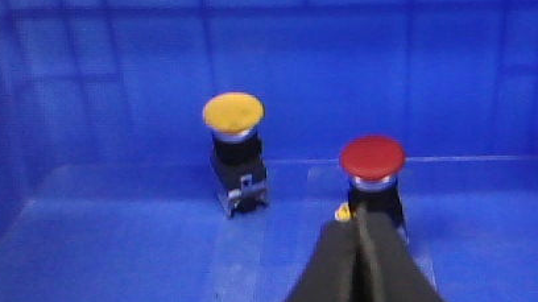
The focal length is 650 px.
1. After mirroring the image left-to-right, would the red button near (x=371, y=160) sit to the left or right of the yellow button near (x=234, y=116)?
left
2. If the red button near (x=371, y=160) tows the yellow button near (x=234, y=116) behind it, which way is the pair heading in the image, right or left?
right
